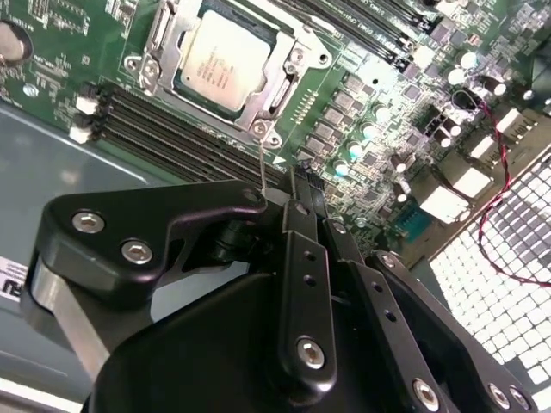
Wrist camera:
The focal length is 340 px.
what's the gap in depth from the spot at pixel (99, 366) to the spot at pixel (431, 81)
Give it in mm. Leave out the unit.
127
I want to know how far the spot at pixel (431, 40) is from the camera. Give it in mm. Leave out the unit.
164
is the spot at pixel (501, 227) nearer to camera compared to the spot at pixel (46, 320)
Nope.
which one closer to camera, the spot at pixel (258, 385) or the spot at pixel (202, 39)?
spot at pixel (258, 385)
